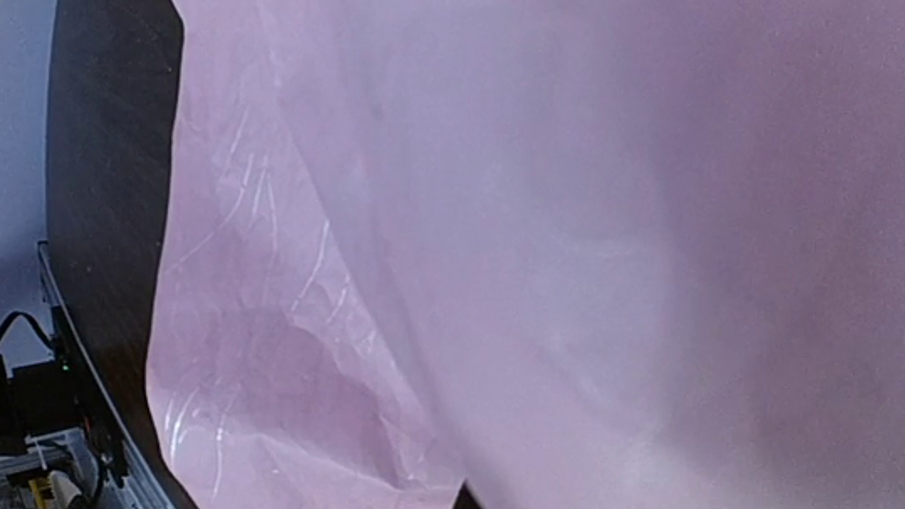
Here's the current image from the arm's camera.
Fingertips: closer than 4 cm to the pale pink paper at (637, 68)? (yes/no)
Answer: No
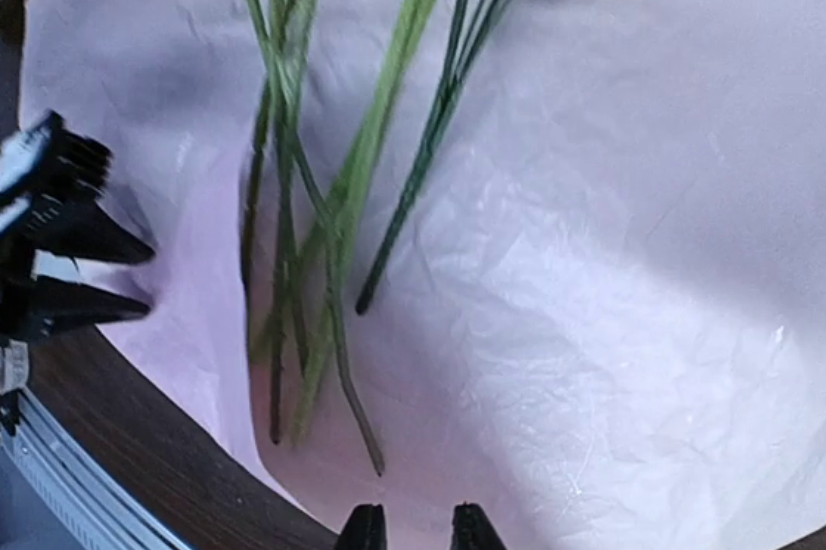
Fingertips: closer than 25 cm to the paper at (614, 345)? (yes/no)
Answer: Yes
